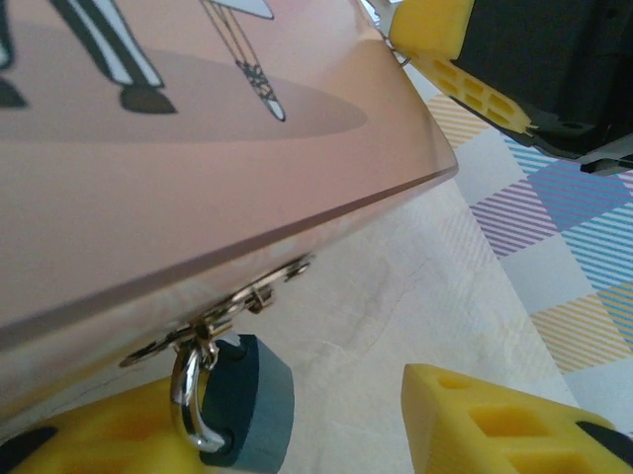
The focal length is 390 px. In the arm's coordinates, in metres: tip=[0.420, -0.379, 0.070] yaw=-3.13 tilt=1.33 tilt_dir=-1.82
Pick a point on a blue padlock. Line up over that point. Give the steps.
Blue padlock: at (252, 405)
Spot straight below the gripper: (201, 429)
Error right in the image ≈ -0.019 m, ignoring height (the point only appears right of the landing spot because of the viewpoint)
Error up in the image ≈ -0.011 m, ignoring height (the point only appears above the landing spot because of the viewpoint)
Image right, in the arm's axes = (cos(yaw), sin(yaw)) = (cos(-3.13), sin(-3.13)) = (-1.000, -0.012)
Image up, in the arm's axes = (-sin(yaw), cos(yaw)) = (0.012, -1.000)
Move = error right × image right + error up × image up = -0.019 × (-1.000, -0.012) + (-0.011) × (0.012, -1.000) = (0.019, 0.011) m
Target = tip + move = (0.420, -0.379) + (0.019, 0.011) = (0.439, -0.368) m
Distance to move = √(0.019² + 0.011²) = 0.022 m
Lined up already (within 0.02 m)? 0.022 ≥ 0.02, so no
